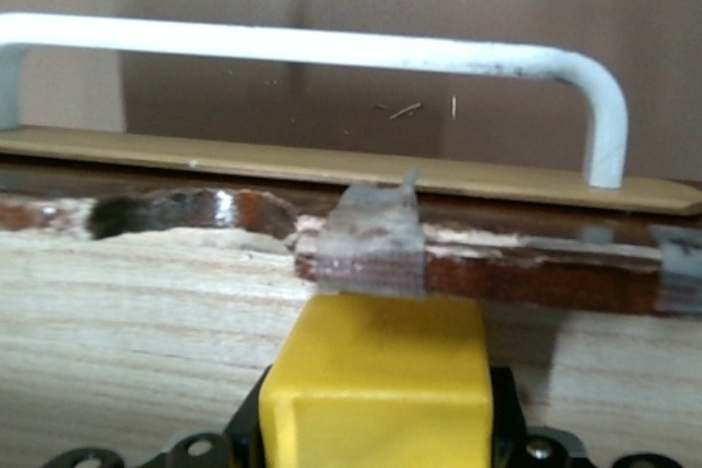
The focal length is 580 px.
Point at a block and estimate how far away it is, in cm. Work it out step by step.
Position in the image: (381, 417)
Edge pixels: (260, 419), (492, 419)
Size in pixels = 492 - 260 = 232 px
Actual size ≈ 4.9 cm
Depth = focal length · actual size / size in pixels = 580 · 4.9 / 232 = 12.2 cm
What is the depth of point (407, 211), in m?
0.112
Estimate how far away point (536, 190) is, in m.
0.125
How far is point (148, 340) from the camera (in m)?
0.195
